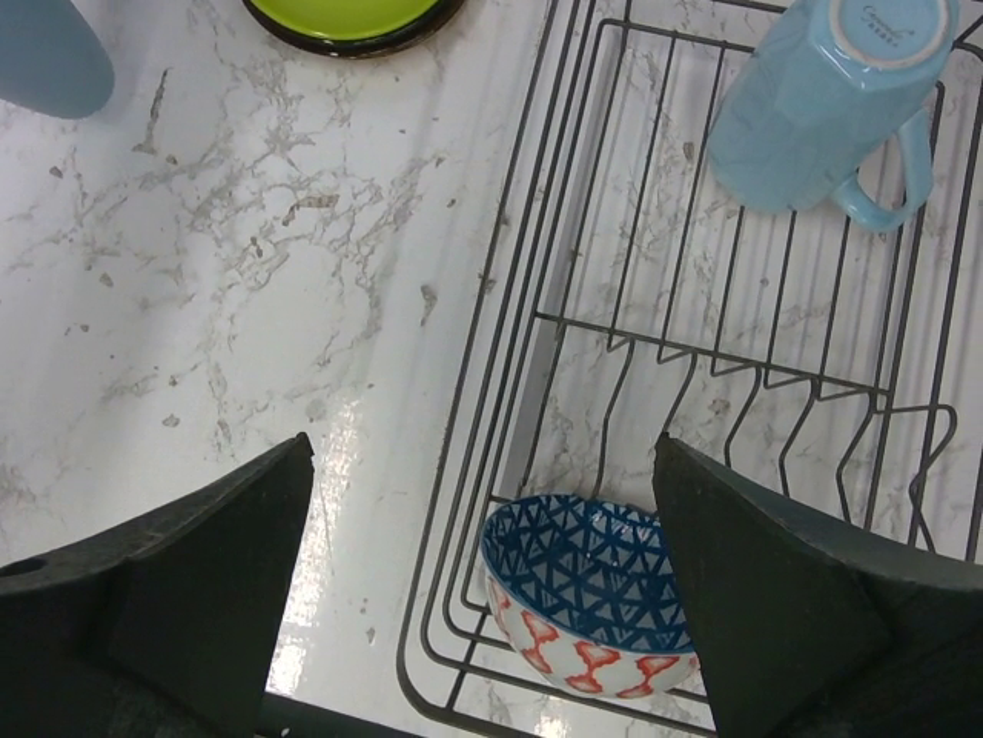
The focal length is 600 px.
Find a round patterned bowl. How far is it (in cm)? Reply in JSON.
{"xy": [590, 594], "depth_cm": 31.8}
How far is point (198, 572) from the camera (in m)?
0.091
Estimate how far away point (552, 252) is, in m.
0.376
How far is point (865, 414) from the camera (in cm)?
35.6
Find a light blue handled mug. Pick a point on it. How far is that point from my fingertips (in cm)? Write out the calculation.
Where the fingertips would meet: pixel (481, 454), depth ≈ 14.9 cm
Light blue handled mug: pixel (814, 100), depth ≈ 26.1 cm
Forward = object depth − fingertip depth = 26.1 − 14.9 = 11.2 cm
Right of the fingertips ≈ 14.5 cm
Down from the fingertips ≈ -13.9 cm
Distance = √(forward² + right² + down²) = √(11.2² + 14.5² + (-13.9)²) = 23.0 cm
